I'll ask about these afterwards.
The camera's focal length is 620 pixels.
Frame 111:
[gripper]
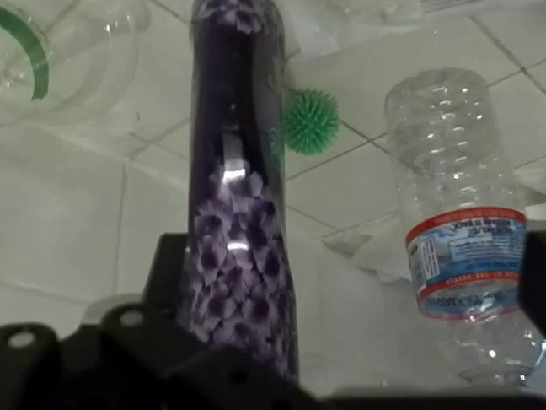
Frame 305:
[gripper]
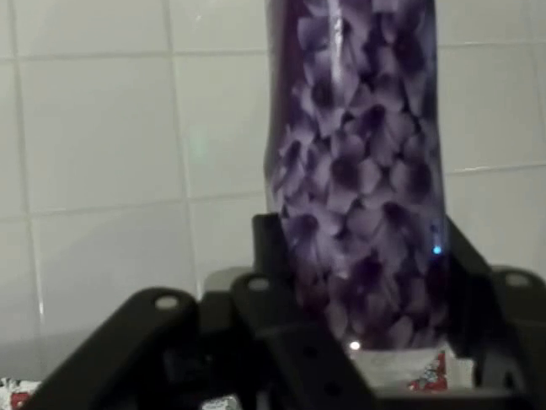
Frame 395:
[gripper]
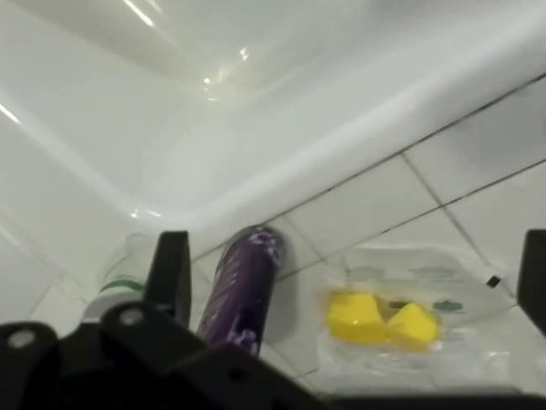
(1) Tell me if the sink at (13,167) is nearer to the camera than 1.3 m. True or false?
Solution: true
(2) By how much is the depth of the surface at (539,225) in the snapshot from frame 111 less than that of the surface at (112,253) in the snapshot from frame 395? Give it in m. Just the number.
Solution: 0.078
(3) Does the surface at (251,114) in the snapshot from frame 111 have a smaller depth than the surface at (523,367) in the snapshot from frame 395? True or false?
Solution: true
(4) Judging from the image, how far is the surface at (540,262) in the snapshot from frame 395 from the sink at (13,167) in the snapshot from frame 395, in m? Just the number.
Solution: 0.479
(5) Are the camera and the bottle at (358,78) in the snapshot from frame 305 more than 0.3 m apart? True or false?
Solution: false
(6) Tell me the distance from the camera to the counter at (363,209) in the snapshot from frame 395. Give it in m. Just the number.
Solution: 0.473
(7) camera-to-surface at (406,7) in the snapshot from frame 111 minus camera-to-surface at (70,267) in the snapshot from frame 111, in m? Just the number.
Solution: -0.095
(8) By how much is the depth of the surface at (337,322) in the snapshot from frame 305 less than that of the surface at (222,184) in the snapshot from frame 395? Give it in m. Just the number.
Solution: 0.386
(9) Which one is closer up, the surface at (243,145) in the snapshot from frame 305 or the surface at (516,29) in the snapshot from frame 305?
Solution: surface at (243,145) in the snapshot from frame 305
